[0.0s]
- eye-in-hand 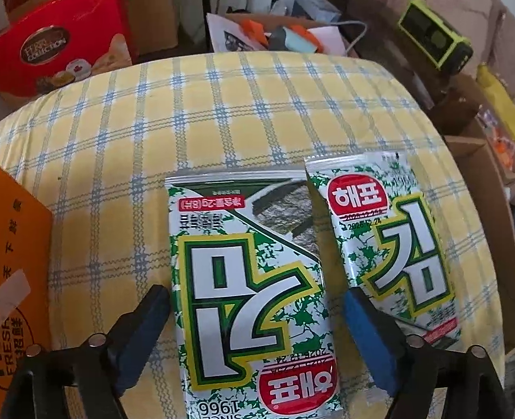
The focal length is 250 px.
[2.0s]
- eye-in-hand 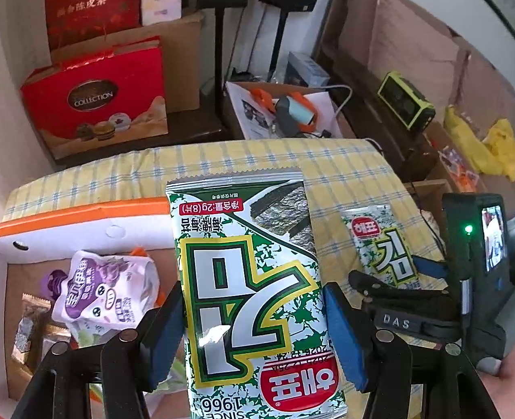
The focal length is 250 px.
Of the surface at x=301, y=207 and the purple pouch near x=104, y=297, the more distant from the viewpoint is the purple pouch near x=104, y=297.
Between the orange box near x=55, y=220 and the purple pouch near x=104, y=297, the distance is eight centimetres.
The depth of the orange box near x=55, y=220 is sixteen centimetres.
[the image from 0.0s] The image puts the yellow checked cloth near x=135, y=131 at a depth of fifteen centimetres.
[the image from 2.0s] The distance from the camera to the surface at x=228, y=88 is sixty centimetres.
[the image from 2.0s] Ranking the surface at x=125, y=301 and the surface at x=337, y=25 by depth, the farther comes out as the surface at x=337, y=25.
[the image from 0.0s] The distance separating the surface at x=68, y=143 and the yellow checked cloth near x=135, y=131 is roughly six centimetres.
